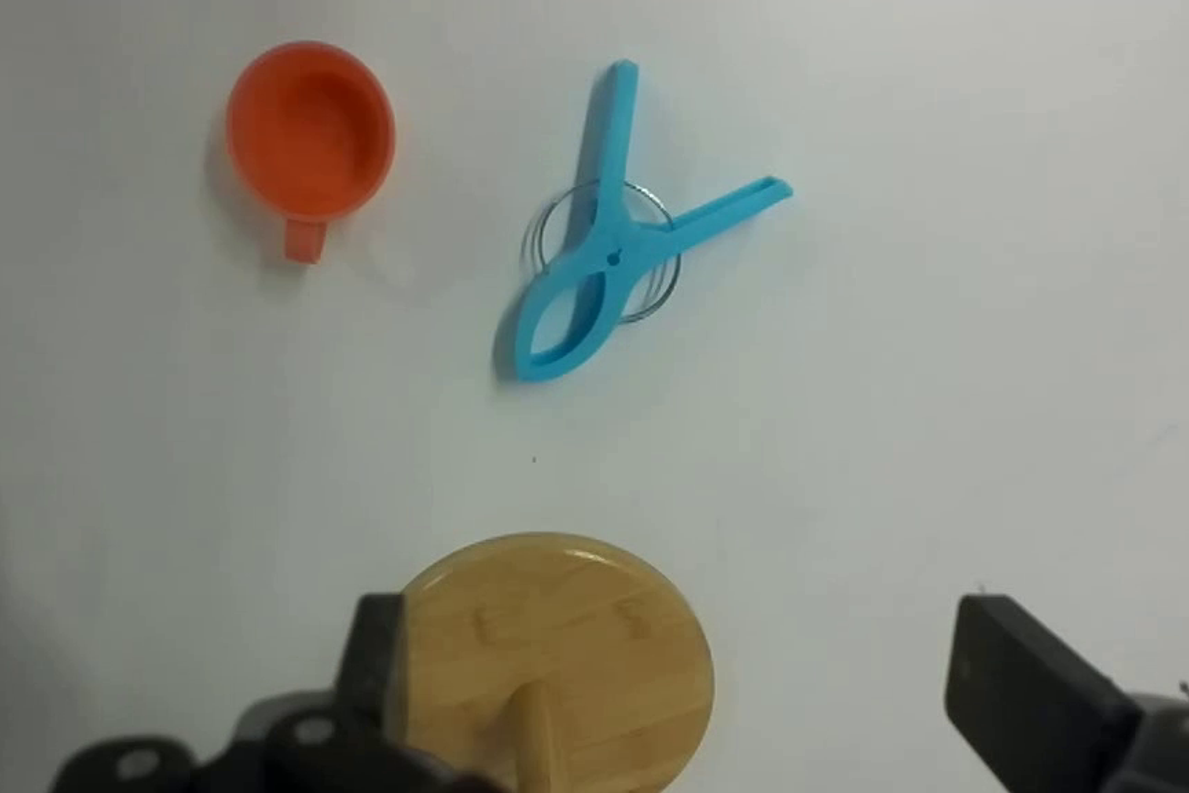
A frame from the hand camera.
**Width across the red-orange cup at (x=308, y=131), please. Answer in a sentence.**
The red-orange cup at (x=308, y=131) is roughly 0.060 m across.

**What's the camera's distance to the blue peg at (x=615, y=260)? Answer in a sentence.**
The blue peg at (x=615, y=260) lies at roughly 0.388 m from the camera.

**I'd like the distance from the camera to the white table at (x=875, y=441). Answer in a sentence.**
From where the picture was taken, the white table at (x=875, y=441) is about 0.429 m away.

